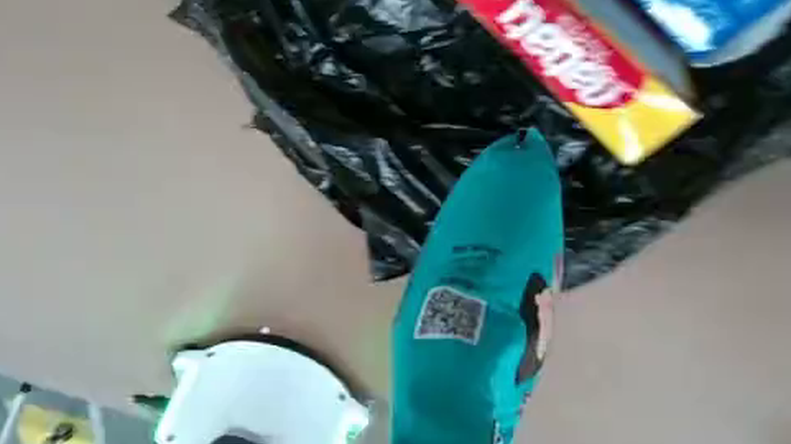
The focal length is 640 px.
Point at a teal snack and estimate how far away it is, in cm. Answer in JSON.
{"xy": [474, 319], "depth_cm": 12.9}
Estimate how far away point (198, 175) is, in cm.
44.2
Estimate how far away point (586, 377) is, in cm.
54.9
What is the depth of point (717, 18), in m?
0.257
